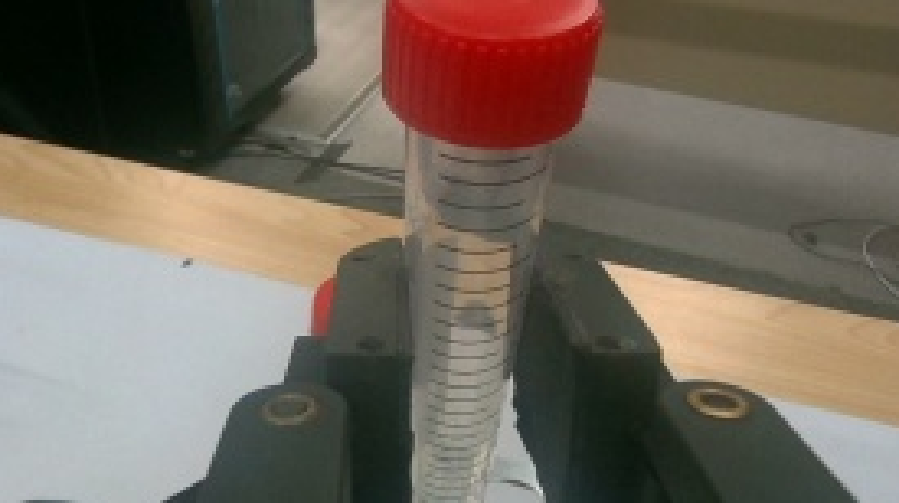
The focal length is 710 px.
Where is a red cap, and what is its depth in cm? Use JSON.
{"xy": [491, 17], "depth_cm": 5.7}
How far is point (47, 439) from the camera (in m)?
0.283
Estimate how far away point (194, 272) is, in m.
0.361
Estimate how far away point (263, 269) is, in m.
0.399
